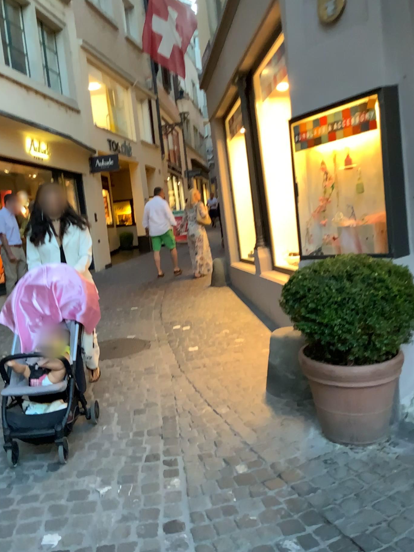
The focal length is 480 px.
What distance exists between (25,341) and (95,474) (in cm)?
99

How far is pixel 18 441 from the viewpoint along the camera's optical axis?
2834 millimetres

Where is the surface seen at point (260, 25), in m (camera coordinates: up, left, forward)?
(2.19, -0.46, 4.18)

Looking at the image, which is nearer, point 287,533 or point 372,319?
point 287,533

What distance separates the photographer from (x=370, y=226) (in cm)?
300

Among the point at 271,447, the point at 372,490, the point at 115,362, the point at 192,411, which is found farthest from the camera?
the point at 115,362

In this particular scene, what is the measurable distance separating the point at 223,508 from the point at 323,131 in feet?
7.45

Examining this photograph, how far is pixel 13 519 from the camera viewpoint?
7.26ft

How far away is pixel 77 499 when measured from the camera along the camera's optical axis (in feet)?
7.69

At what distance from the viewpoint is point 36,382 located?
2801 mm

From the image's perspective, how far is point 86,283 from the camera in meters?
3.27

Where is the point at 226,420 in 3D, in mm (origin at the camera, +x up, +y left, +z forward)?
(-929, -123, 3089)

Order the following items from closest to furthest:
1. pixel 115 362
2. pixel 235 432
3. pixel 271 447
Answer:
pixel 271 447
pixel 235 432
pixel 115 362

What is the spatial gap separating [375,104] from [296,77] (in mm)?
673

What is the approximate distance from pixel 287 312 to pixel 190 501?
1093 millimetres

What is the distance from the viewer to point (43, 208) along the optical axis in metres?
3.60

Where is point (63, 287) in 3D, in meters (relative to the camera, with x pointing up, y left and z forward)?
(-0.08, 0.94, 3.14)

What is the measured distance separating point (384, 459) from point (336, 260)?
106 cm

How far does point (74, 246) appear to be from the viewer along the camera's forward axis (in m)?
3.57

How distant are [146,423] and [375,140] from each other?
7.46 feet

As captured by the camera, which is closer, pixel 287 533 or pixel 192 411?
pixel 287 533

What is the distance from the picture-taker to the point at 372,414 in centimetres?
257
